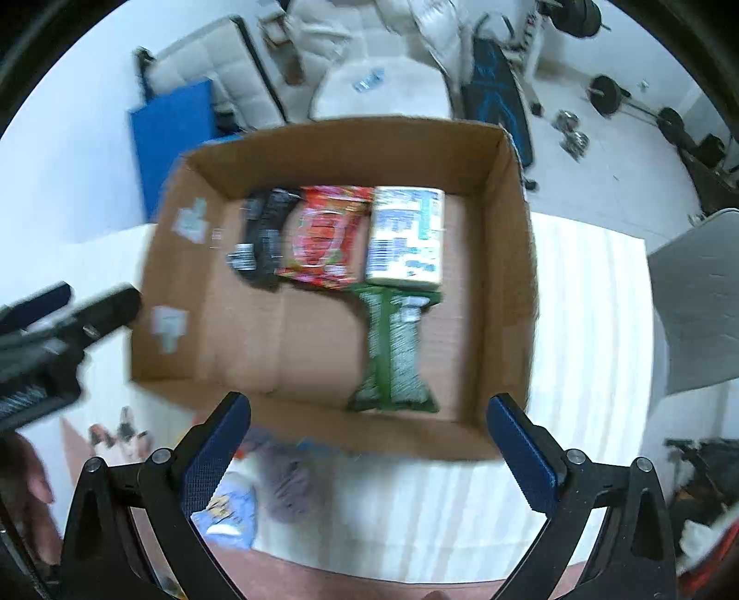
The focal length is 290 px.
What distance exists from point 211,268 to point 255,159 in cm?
13.9

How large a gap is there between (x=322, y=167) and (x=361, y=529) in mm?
382

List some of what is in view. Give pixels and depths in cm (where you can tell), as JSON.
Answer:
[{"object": "blue-white pack", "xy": [228, 512], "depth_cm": 23.3}, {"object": "white-blue pack", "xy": [406, 236]}, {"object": "open cardboard box", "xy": [512, 193], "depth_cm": 19.4}, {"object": "black packet", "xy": [263, 240], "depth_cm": 27.6}, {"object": "red packet", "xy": [323, 236], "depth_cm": 28.4}, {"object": "green packet", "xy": [392, 350], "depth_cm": 25.0}]

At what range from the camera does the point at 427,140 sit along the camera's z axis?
0.21 metres

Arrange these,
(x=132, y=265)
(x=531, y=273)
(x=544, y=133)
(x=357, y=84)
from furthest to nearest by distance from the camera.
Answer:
1. (x=544, y=133)
2. (x=357, y=84)
3. (x=132, y=265)
4. (x=531, y=273)

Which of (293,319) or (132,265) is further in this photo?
(132,265)

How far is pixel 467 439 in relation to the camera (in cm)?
19.9

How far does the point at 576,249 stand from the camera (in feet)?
0.82

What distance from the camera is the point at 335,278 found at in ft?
0.90

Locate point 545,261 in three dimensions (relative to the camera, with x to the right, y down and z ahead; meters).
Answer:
(0.190, -0.056, 0.256)

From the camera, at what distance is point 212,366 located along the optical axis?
0.29m

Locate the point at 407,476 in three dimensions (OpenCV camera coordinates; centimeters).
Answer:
(4.0, 15.8, 24.4)

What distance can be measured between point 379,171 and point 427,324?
16.0cm

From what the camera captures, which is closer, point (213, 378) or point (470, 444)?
point (470, 444)

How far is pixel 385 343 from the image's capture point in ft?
0.82

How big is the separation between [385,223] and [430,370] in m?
0.14

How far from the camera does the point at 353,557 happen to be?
0.23m

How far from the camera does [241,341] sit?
0.941 ft
